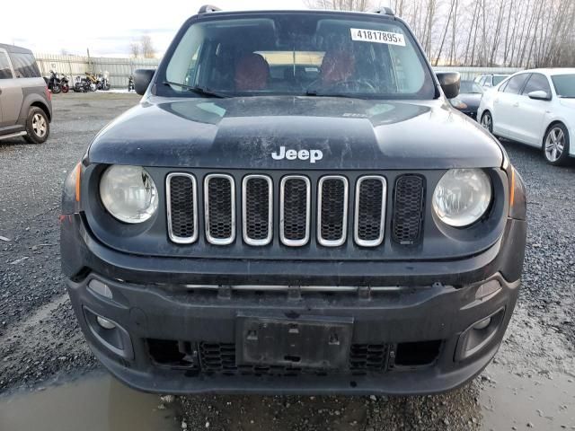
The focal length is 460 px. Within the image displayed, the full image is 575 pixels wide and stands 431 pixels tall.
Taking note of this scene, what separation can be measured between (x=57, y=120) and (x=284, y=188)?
49.8 feet

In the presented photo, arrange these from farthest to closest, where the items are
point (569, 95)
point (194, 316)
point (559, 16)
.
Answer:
point (559, 16), point (569, 95), point (194, 316)

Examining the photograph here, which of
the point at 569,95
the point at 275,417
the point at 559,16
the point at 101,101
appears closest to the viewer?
the point at 275,417

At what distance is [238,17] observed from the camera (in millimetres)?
3162

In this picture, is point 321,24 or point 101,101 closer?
point 321,24

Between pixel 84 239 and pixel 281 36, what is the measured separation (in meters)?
1.96

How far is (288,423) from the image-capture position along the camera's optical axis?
7.07 ft

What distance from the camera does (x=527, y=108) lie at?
27.4ft

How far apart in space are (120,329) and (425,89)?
218cm

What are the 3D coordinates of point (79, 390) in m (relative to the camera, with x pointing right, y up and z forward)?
(-1.06, -0.89, 2.36)

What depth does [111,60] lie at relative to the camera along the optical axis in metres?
39.2

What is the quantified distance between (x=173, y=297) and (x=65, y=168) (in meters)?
6.67

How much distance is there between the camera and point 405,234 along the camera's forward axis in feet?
5.63

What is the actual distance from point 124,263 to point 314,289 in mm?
695

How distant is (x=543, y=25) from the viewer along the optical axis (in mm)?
35188

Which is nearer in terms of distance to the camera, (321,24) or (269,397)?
(269,397)

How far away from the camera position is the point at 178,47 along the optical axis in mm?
3129

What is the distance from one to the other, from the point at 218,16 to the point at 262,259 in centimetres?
221

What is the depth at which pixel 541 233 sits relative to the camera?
447 centimetres

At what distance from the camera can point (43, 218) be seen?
4883 mm

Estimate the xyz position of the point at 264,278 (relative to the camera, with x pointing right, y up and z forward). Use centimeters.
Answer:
(-8, -22, 164)

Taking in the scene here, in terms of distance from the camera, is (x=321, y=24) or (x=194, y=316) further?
(x=321, y=24)

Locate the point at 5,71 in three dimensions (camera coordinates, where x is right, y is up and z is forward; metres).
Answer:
(-5.37, 2.75, 8.87)
